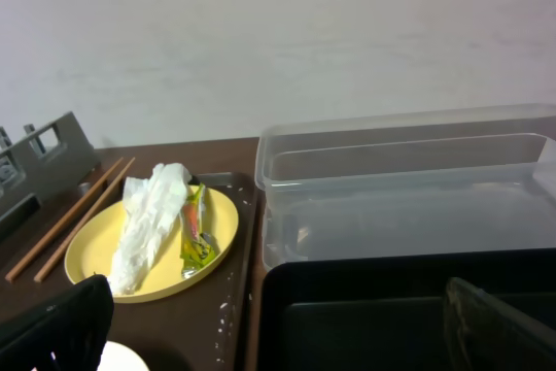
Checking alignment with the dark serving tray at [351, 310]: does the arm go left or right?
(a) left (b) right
b

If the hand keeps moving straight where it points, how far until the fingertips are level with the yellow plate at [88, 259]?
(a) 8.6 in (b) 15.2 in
a

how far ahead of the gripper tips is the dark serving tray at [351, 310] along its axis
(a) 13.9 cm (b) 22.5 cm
a

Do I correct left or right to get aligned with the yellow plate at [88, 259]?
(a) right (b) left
b

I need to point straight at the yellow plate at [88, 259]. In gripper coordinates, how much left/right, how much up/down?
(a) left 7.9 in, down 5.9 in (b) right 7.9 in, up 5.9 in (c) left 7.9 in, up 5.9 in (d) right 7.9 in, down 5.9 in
a

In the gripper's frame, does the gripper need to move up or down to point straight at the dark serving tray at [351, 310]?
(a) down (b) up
a

